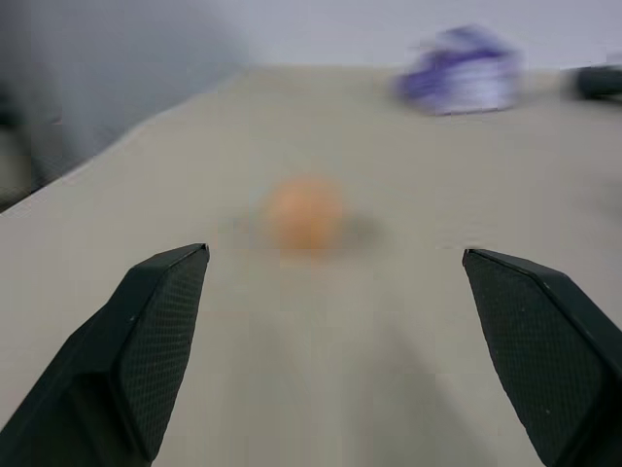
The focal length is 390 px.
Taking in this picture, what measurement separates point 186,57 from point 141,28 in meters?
0.112

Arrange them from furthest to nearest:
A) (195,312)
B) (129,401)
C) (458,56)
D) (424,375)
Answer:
1. (458,56)
2. (424,375)
3. (195,312)
4. (129,401)

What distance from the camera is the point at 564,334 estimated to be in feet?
0.213

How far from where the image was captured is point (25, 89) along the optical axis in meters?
0.948

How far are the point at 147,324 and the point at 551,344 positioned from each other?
7.1cm

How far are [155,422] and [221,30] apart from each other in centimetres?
88.8

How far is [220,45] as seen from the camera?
81.8 cm

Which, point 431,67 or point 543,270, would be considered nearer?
point 543,270

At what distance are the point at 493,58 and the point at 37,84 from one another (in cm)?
102.2

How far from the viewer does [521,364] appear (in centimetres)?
7.6

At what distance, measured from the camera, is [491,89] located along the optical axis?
1.514 feet

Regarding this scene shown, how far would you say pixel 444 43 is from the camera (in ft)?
1.576

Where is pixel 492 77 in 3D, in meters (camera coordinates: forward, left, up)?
(0.459, -0.219, 0.191)

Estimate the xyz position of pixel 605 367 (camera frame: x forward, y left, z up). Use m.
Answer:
(0.057, -0.045, -0.020)

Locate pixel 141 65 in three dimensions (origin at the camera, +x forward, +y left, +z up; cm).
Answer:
(86.0, 38.4, 38.4)

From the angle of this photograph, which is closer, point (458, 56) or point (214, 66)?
point (458, 56)

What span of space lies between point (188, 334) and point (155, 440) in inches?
0.91

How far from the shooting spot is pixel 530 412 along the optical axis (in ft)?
0.238

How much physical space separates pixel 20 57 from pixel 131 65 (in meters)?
0.294

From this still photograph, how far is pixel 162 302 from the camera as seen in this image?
7.2 cm

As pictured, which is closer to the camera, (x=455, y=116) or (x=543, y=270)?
(x=543, y=270)

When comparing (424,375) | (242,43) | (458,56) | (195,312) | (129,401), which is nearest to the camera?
(129,401)

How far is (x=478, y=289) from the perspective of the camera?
0.097 m
